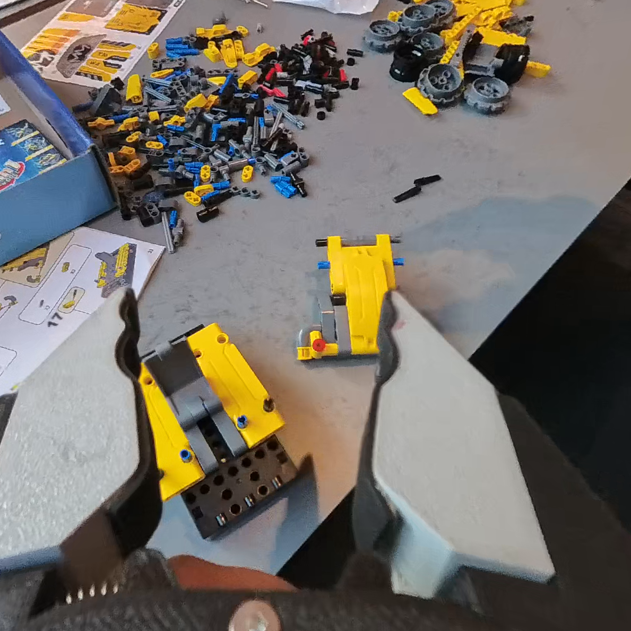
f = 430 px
The yellow-and-black block assembly near (219,421) is at a depth of 216mm.
Looking through the camera, the grey table near (467,162) is about 380mm away.
Going straight from the yellow-and-black block assembly near (219,421) to the grey table near (467,162) covers 299mm.
The camera sees the surface at (117,386) at a depth of 85mm.
Seen from the camera, the surface at (209,314) lies at a depth of 285mm.
From the lens, the surface at (576,9) is about 513mm away.
Comparing how far the surface at (93,464) and the surface at (500,398) are from the camera, the nearer is the surface at (93,464).
